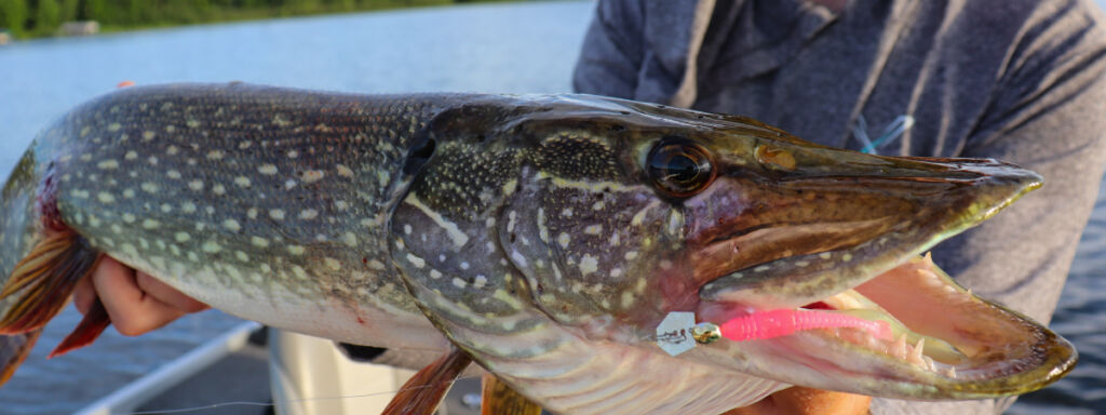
Operator: What's the distance to the fishing lure from the camera position?
A. 32.4 cm
B. 18.9 cm
Robot: A.
Operator: What's the span of the fishing lure along its longest direction?
A. 7.5 cm
B. 2.1 cm
C. 3.9 cm
Robot: A.
